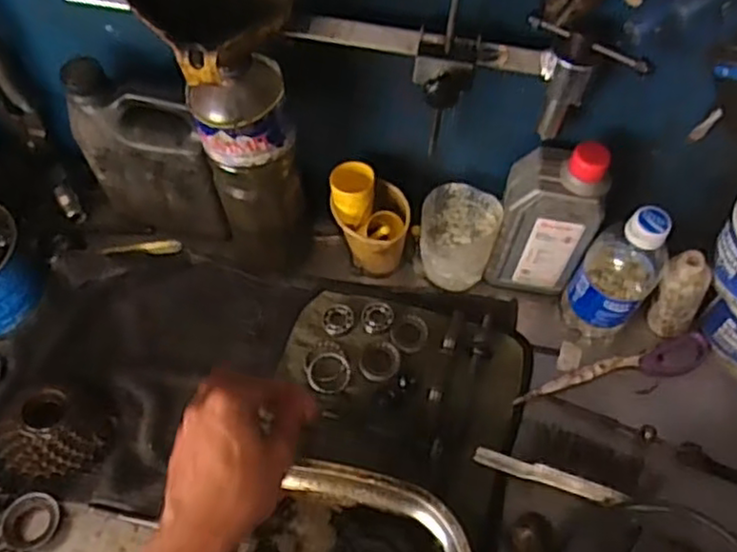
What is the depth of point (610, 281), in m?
0.582
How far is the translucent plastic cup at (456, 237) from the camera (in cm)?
65.6
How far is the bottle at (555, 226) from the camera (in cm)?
62.2
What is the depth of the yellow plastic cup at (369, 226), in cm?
65.5
